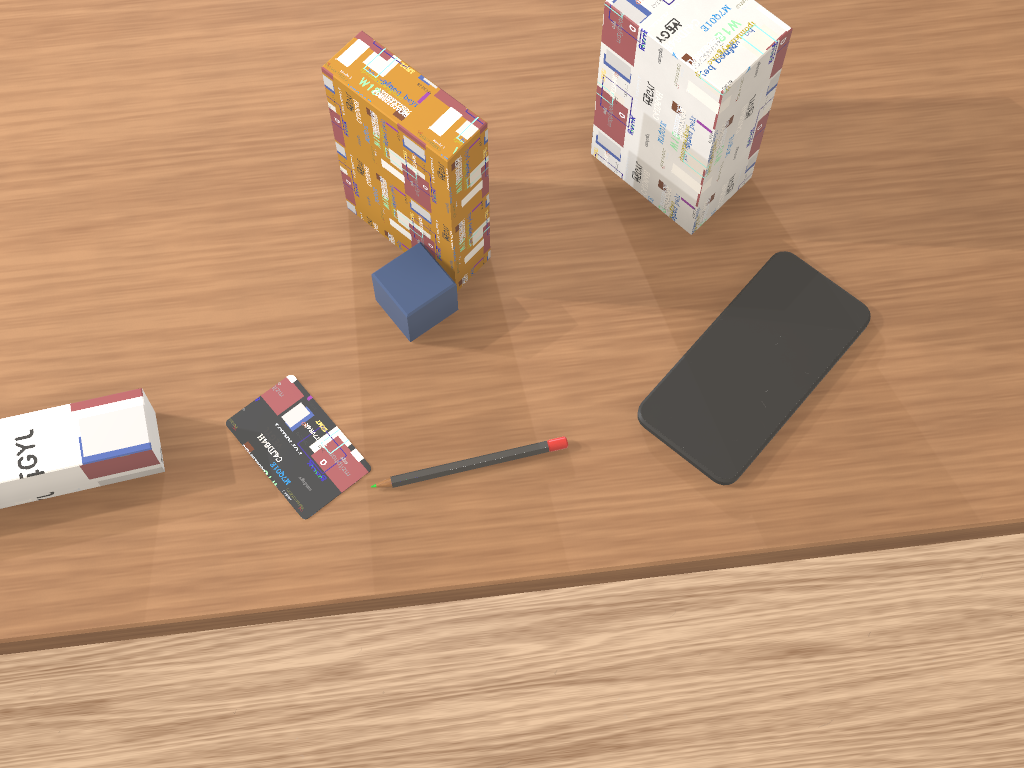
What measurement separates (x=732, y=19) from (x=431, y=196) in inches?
8.11

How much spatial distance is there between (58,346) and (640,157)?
0.401 m

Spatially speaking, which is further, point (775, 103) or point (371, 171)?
point (775, 103)

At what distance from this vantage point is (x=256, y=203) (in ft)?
3.424

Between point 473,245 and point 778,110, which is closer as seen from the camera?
point 473,245

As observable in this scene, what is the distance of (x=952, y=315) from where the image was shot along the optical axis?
1011 mm

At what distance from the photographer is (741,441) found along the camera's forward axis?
3.169ft

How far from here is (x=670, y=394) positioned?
0.979 metres

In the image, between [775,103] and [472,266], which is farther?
[775,103]

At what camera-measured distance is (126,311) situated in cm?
101.1

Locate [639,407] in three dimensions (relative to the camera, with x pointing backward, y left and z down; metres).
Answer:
(-0.976, -0.081, 0.015)

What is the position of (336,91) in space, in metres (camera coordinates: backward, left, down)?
(-0.903, 0.104, -0.173)

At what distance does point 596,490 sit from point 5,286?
1.362 feet

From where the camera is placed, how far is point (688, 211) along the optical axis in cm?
101.3

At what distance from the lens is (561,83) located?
108.3 centimetres

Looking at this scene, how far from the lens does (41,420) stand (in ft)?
3.070
